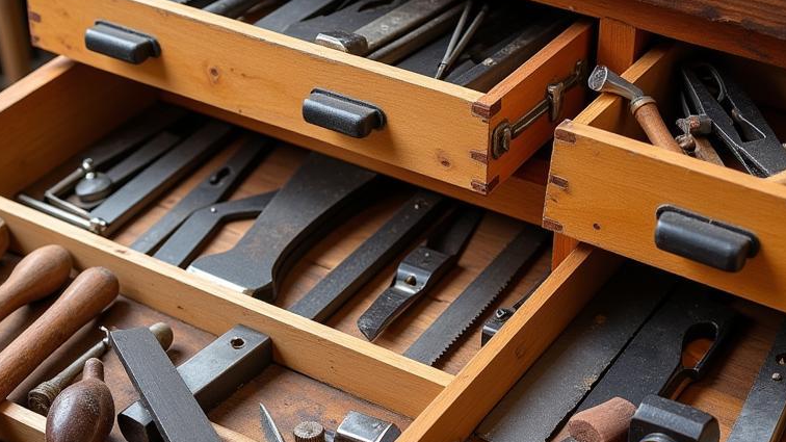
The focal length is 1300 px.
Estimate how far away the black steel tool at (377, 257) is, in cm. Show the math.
Edges: (305, 317), (437, 197)
Real size across the line of sight ≈ 24.5 cm
Size in pixels = sqrt((437 - 305)^2 + (317 - 197)^2) = 178 px
Depth = focal length * real size / size in pixels = 1300 * 24.5 / 178 = 178.9 cm
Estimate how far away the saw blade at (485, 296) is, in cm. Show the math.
Edges: (543, 230), (417, 361)
Real size across the line of sight ≈ 24.1 cm
Size in pixels = sqrt((543 - 417)^2 + (361 - 230)^2) = 182 px
Depth = focal length * real size / size in pixels = 1300 * 24.1 / 182 = 172.1 cm
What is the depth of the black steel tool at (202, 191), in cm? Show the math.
Edges: (144, 253), (265, 138)
Real size across the line of sight ≈ 25.0 cm
Size in pixels = sqrt((265 - 144)^2 + (253 - 138)^2) = 167 px
Depth = focal length * real size / size in pixels = 1300 * 25.0 / 167 = 194.6 cm
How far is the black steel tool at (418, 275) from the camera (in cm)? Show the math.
Edges: (360, 333), (480, 212)
Real size across the line of sight ≈ 23.1 cm
Size in pixels = sqrt((480 - 360)^2 + (333 - 212)^2) = 170 px
Depth = focal length * real size / size in pixels = 1300 * 23.1 / 170 = 176.6 cm
